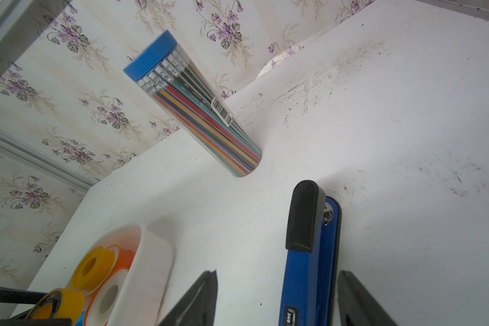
How far is the fingertip position from the yellow roll near column 92, row 269?
(a) 10.8 centimeters
(b) 33.2 centimeters
(c) 58.1 centimeters
(d) 19.0 centimeters
(b) 33.2 centimeters
